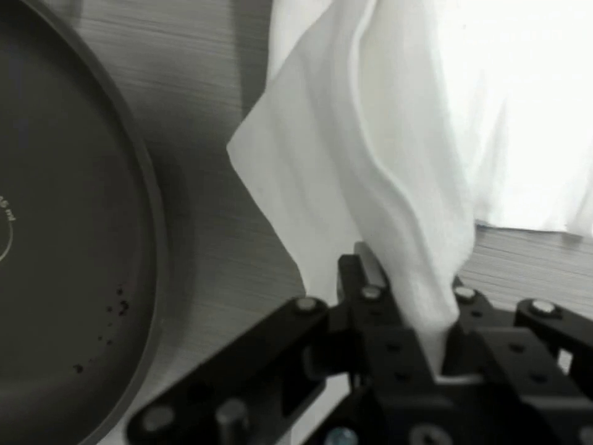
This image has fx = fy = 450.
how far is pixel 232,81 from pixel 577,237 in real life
Estimated: 22.0 centimetres.

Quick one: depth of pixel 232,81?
It's 27.4 centimetres away.

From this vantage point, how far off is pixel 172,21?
Roughly 27.5 centimetres from the viewpoint.

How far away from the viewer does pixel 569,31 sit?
Close to 22.5 centimetres.

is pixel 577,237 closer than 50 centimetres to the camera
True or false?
true

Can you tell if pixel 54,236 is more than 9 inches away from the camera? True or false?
true

